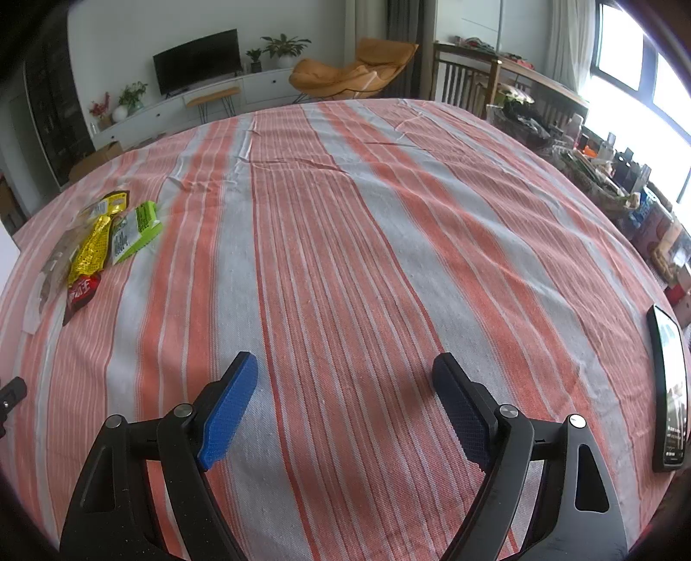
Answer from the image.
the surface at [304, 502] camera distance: 0.081 metres
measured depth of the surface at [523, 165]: 0.269 metres
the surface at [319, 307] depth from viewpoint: 0.140 metres
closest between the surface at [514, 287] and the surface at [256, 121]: the surface at [514, 287]
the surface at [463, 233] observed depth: 0.176 metres
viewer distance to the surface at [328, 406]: 0.108 metres
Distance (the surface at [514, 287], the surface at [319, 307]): 0.123 metres
